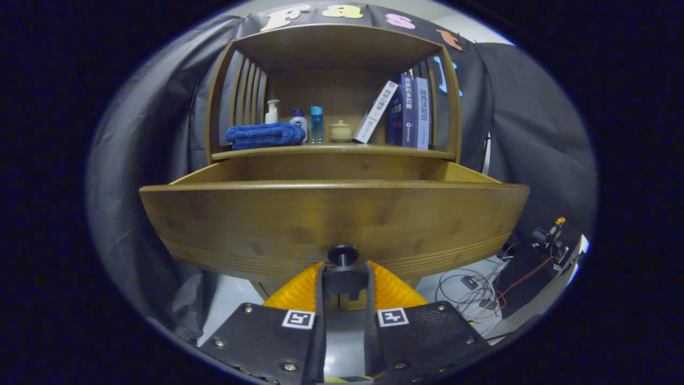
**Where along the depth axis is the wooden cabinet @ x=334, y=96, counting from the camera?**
56.6 cm.

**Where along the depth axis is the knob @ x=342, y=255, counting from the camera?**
14.8 cm.

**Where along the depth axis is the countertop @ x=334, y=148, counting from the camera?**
31.1 cm.

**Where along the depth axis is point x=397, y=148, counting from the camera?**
34.2 cm.

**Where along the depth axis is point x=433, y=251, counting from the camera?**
16.5 cm.

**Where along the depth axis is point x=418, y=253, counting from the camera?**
16.4 cm.

